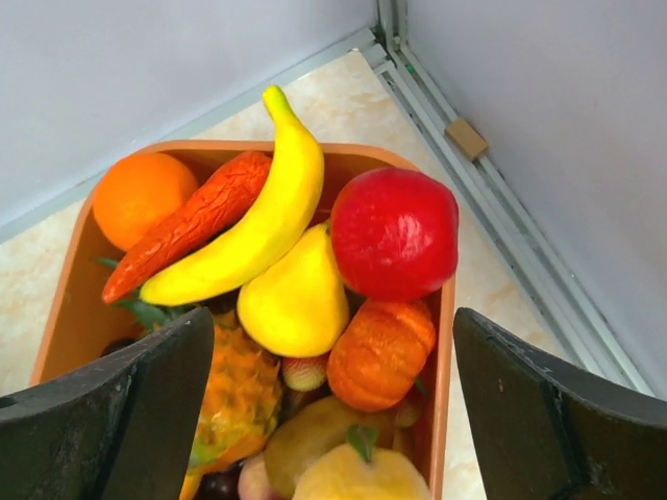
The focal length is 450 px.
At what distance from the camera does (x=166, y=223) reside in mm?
298

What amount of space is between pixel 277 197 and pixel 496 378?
0.193m

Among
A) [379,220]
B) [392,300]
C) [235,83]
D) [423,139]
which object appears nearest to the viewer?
[379,220]

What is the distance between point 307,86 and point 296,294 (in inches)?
13.50

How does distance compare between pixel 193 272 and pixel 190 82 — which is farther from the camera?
pixel 190 82

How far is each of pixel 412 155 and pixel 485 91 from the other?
0.098 m

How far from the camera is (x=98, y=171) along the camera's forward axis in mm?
567

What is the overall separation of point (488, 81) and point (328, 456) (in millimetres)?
364

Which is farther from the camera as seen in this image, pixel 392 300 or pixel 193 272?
pixel 193 272

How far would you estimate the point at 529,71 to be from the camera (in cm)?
35.6

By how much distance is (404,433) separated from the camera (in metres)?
0.335

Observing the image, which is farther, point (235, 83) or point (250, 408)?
point (235, 83)

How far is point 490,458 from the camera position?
11.1 cm

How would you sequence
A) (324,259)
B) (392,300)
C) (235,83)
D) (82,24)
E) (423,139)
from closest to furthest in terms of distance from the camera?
(392,300), (324,259), (82,24), (423,139), (235,83)

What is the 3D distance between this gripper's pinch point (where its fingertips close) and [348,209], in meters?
0.106

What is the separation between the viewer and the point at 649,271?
0.341m

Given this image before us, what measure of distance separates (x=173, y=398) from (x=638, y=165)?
0.320 metres

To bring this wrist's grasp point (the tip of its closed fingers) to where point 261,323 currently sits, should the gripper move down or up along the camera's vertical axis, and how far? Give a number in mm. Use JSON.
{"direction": "down", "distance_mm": 25}

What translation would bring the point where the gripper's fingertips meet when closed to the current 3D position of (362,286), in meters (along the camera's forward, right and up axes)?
(0.103, 0.016, 0.001)

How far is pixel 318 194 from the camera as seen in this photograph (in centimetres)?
28.4

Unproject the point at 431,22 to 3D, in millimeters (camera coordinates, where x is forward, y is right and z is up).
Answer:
(476, 105, 242)

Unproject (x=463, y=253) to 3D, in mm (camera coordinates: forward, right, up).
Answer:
(455, 132, -4)

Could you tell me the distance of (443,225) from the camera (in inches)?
9.35

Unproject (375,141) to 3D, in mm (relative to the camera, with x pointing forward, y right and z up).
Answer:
(503, 47, 121)

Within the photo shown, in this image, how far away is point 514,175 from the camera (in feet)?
1.569

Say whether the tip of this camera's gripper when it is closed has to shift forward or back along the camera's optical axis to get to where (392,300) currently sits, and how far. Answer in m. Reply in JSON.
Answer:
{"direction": "forward", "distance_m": 0.108}

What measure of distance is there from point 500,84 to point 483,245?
155 millimetres
